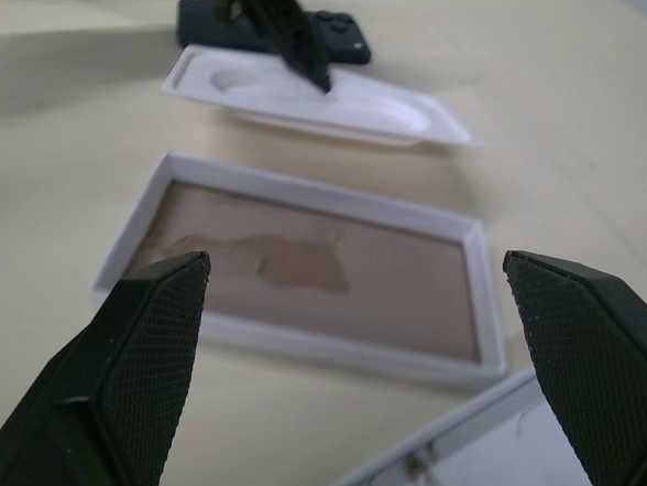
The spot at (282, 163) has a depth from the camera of 26.2 cm.
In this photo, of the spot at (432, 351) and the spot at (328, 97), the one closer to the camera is the spot at (432, 351).
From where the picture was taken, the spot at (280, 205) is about 24.2 cm away.
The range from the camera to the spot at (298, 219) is 23.7 cm.
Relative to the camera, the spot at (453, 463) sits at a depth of 16.6 cm.
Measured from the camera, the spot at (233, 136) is 27.1 cm away.
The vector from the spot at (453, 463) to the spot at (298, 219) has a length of 13.6 cm.
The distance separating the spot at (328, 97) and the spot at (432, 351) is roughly 16.9 cm.
